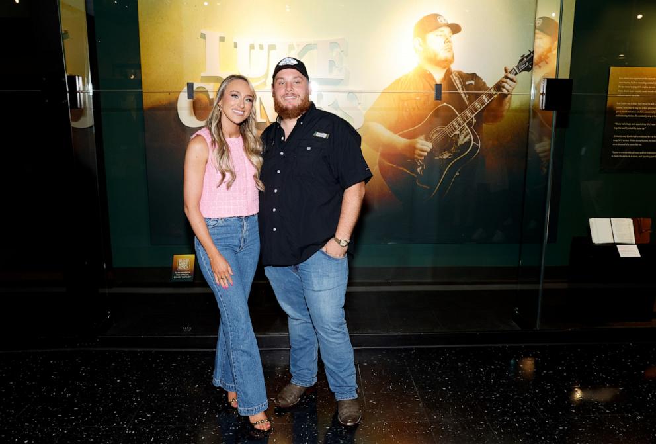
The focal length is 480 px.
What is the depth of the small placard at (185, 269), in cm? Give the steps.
Opposite edges: (183, 254), (184, 281)
Actual size ≈ 19.4 cm
Apparent size = sqrt((184 - 183)^2 + (281 - 254)^2) = 27 px
Distance = focal length * actual size / apparent size = 480 * 19.4 / 27 = 344.9 cm
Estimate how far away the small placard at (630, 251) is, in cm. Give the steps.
Opposite edges: (617, 251), (639, 251)
Actual size ≈ 15.0 cm
Apparent size = 639 - 617 = 22 px
Distance = focal length * actual size / apparent size = 480 * 15.0 / 22 = 327.3 cm
